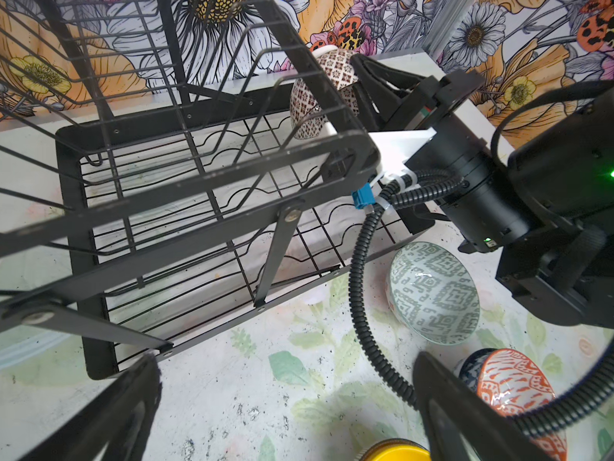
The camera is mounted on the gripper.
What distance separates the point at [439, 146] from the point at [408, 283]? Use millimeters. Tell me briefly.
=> About 223mm.
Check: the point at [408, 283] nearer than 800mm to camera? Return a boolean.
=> True
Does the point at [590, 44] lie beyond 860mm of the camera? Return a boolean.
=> False
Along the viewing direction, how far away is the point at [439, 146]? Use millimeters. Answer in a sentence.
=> The point at [439, 146] sits about 215mm away.
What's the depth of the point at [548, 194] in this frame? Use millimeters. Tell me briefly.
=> Close to 179mm.
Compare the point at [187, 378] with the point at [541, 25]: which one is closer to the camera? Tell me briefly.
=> The point at [187, 378], it seems.
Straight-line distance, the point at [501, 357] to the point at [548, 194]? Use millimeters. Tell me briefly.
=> Somewhere around 212mm.
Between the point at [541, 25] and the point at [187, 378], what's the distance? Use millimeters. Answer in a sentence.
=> I'd say 839mm.
